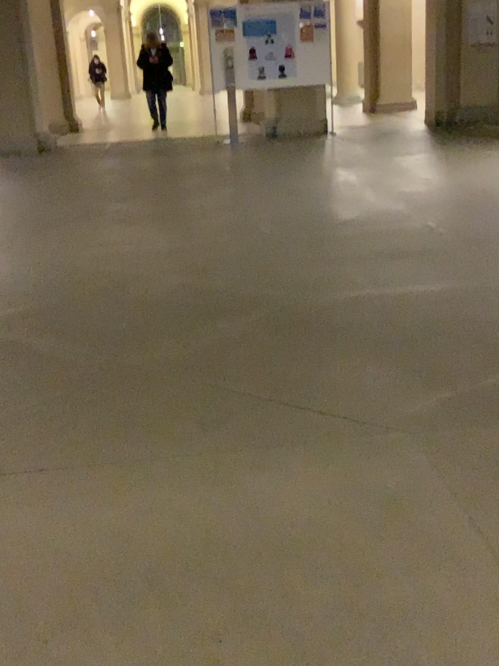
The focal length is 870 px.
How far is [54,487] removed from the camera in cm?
227

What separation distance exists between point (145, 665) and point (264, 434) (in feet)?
3.39

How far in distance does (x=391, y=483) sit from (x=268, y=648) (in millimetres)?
705

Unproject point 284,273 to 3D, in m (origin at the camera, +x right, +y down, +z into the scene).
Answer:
(0.18, -0.30, 4.38)

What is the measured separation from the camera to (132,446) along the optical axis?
2493 millimetres

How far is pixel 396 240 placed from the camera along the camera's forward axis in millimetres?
4972

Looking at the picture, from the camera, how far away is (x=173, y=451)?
96.6 inches

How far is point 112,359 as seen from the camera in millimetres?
3241

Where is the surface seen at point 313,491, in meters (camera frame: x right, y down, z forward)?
(0.16, 0.39, 2.17)

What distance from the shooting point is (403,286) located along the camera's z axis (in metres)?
4.05

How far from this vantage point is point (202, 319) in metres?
3.70

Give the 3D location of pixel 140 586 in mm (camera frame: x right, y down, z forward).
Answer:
(-224, 522, 1807)

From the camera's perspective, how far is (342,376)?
2944 mm

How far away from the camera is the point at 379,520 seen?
2006 mm
